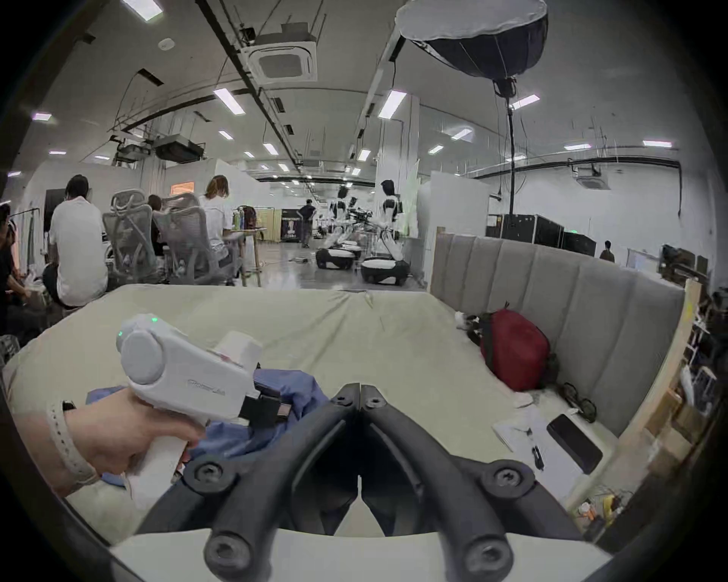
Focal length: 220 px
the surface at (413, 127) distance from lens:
4.93 metres
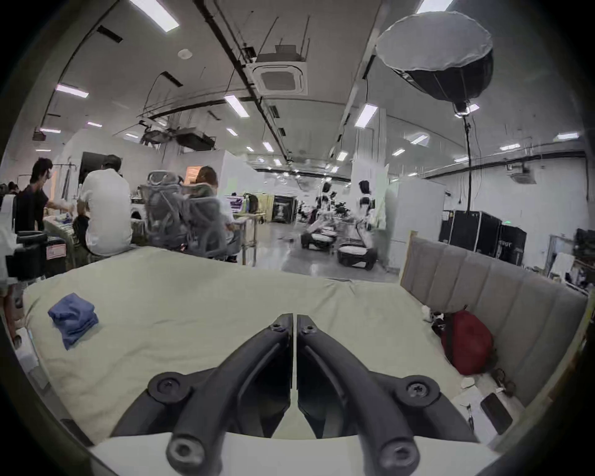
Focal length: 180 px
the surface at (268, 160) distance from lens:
7.91 metres
